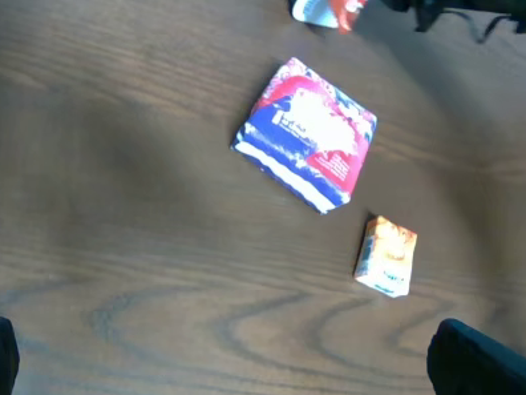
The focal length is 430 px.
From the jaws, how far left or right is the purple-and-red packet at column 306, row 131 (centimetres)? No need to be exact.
Looks like 9 cm to the right.
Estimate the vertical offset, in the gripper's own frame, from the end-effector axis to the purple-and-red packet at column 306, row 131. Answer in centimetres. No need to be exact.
Shift 8 cm down.
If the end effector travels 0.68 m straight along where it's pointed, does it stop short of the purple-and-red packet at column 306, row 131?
No.
